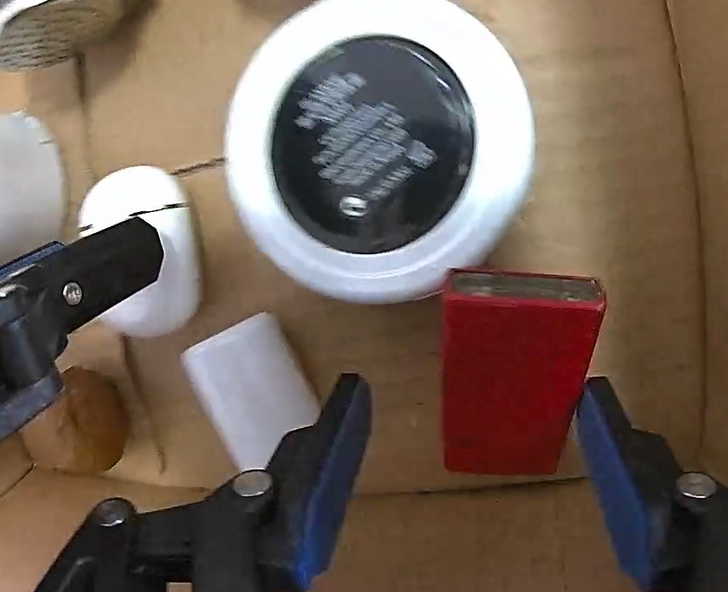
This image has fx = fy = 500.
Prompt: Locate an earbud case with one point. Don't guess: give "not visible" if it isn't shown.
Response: [175, 281]

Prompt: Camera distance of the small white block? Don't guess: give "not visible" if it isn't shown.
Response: 136 mm

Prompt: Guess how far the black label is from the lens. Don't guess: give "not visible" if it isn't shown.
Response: 99 mm

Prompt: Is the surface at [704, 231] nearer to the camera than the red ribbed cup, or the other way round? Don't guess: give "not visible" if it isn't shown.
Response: not visible

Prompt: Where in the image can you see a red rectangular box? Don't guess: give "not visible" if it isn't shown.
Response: [517, 372]

